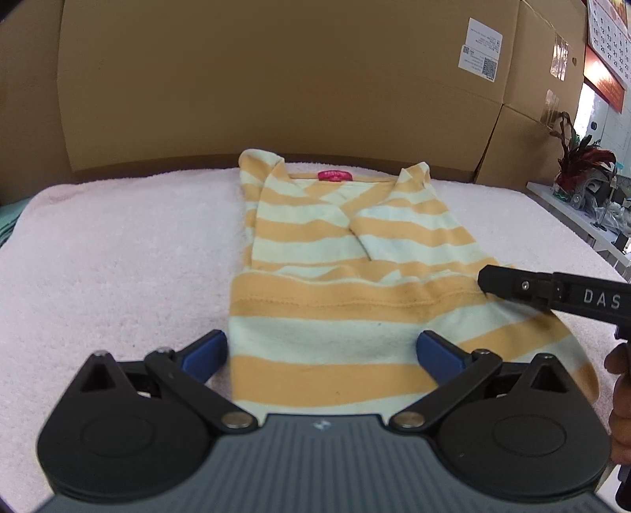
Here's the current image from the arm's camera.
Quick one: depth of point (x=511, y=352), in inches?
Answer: 5 inches
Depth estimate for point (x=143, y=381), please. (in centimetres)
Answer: 8 centimetres
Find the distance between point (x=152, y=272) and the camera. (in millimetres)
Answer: 191 millimetres
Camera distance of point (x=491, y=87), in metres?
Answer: 0.36 metres
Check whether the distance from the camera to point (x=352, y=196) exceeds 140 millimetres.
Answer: yes
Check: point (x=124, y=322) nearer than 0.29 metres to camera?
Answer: yes
